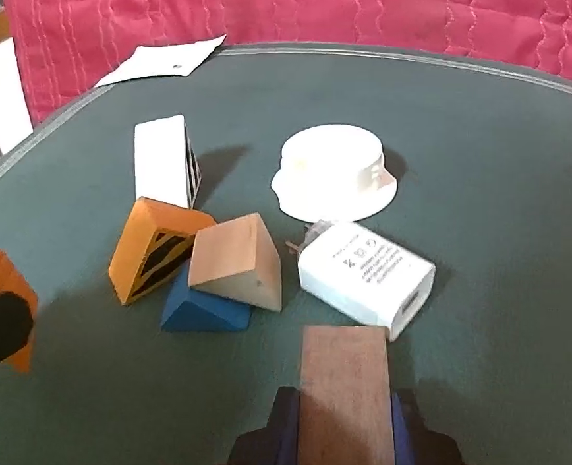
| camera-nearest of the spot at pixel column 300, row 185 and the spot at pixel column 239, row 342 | spot at pixel column 239, row 342 |
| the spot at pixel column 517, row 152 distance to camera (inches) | 9.0 |
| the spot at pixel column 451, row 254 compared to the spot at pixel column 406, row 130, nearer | spot at pixel column 451, row 254 |
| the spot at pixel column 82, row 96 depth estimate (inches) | 17.2 |
